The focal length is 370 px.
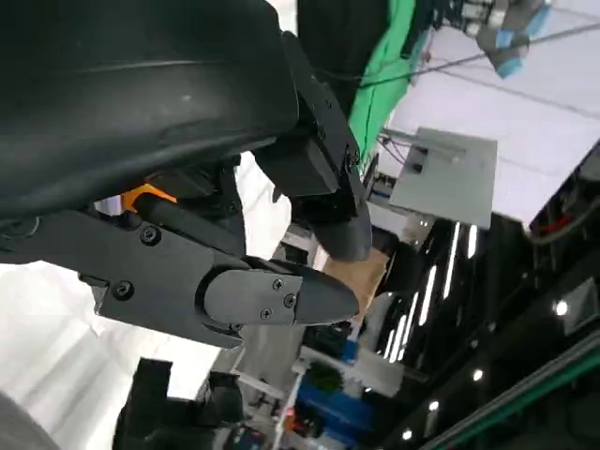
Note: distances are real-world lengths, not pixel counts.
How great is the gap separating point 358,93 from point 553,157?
1640 mm

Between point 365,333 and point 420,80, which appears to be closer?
point 420,80

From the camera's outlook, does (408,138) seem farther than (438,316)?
No

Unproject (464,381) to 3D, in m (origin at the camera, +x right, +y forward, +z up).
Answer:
(1.806, 4.150, -1.760)

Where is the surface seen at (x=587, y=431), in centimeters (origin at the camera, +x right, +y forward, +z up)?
(192.0, 248.7, -140.4)

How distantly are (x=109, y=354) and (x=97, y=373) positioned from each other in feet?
0.063

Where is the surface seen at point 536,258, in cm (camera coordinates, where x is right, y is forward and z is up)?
(245.1, 387.4, -33.9)

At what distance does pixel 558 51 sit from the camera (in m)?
1.615

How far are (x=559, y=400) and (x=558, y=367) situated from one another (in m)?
0.331

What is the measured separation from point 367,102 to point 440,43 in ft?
3.861

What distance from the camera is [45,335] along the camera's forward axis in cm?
27.2

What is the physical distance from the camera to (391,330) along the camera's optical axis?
21.154 ft

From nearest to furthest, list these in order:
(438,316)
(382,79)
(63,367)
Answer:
(63,367) < (382,79) < (438,316)

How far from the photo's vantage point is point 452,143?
1.460 metres

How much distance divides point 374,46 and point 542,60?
4.553ft

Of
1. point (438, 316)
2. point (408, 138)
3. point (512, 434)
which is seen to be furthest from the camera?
point (438, 316)

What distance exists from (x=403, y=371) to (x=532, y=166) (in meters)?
5.040

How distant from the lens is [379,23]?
686 mm

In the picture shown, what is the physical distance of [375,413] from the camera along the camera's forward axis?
577.3cm

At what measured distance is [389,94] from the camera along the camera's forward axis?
106.9 centimetres

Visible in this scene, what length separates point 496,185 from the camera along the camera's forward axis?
215.1 centimetres

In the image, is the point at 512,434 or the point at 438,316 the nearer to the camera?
the point at 512,434

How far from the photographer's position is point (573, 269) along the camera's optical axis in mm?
3065
